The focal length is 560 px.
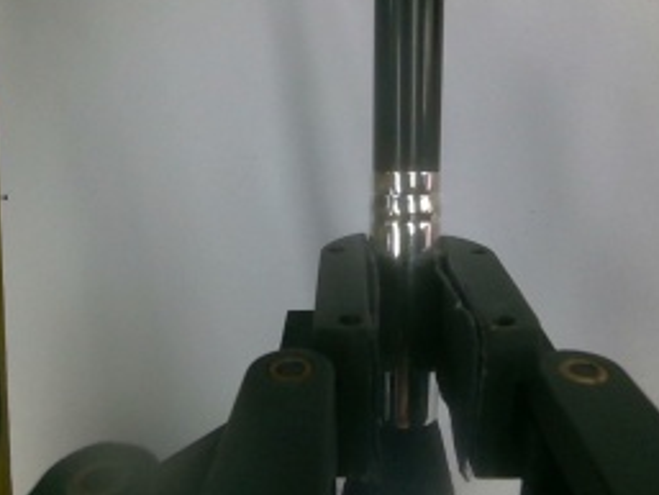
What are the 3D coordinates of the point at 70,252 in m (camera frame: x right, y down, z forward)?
(-0.090, 0.002, 0.199)

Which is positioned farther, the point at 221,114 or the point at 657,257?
the point at 221,114

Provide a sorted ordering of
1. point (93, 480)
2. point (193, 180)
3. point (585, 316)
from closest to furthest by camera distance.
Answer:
point (93, 480) → point (585, 316) → point (193, 180)

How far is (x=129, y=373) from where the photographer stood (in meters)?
0.19

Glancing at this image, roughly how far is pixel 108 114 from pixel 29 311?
76 millimetres

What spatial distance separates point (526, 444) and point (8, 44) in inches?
9.20

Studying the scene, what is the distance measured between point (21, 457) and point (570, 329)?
18.4 cm

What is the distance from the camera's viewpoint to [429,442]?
91 millimetres

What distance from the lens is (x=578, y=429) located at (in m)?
0.06

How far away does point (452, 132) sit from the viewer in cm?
19.4

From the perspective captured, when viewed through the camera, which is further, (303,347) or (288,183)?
(288,183)

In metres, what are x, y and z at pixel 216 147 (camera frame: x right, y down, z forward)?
(-0.040, -0.036, 0.201)

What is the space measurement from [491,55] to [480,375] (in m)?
0.16

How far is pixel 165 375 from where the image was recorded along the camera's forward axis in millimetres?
186

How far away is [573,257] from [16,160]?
7.89 inches

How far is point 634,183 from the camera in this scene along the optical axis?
0.18 m

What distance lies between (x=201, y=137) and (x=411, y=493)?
15.2cm

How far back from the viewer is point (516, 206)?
0.611ft

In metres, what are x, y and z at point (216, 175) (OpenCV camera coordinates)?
(-0.040, -0.025, 0.199)

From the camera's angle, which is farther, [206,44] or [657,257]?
[206,44]

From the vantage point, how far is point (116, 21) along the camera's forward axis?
0.708 ft

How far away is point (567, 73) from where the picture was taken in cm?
19.4

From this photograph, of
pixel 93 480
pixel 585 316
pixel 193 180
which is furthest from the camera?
pixel 193 180
